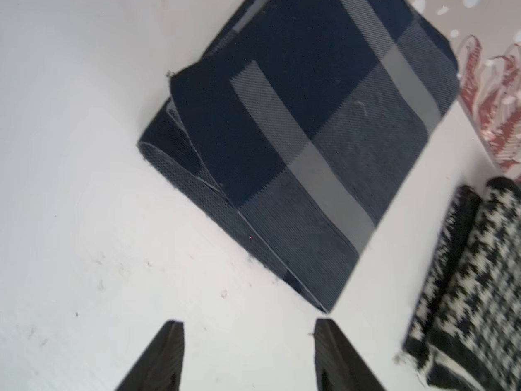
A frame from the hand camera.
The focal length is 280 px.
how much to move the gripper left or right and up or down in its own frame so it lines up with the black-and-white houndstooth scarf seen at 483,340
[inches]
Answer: Right: 8.7 in, down: 6.5 in
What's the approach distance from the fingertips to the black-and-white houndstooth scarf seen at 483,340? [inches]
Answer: About 4.2 in
